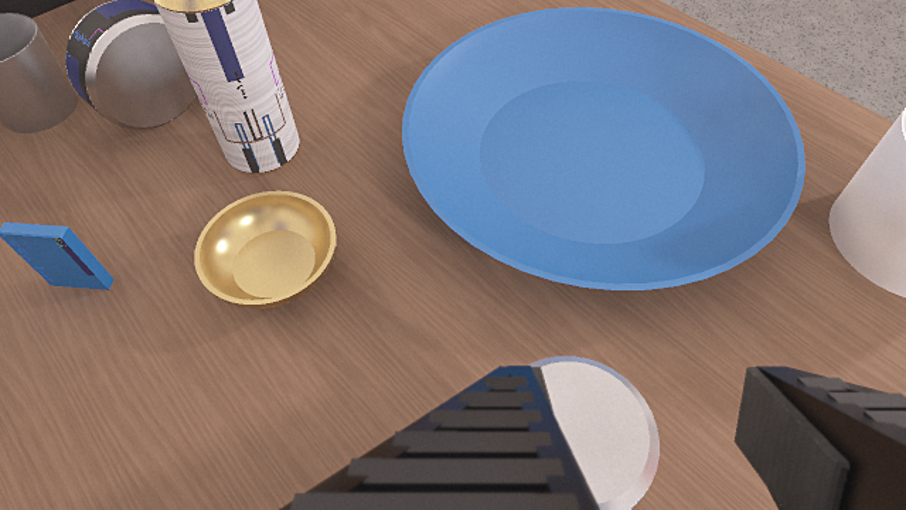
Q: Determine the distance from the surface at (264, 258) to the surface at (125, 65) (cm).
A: 16.5
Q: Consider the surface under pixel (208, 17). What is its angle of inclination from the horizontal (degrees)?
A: 89
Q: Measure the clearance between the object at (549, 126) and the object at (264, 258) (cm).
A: 5.6
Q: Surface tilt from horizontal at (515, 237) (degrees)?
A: 28
